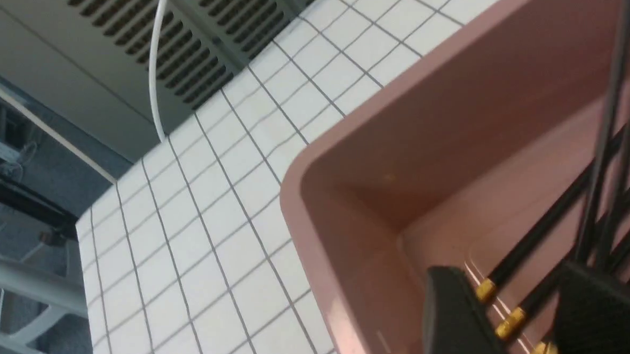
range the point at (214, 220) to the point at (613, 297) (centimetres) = 29.8
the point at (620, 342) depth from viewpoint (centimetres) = 9.4
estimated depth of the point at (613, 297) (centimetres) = 9.9
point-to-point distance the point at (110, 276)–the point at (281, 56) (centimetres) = 23.5
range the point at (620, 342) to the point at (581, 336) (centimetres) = 1.2
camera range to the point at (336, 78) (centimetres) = 37.2
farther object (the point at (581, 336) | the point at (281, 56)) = point at (281, 56)
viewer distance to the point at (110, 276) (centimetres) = 39.3
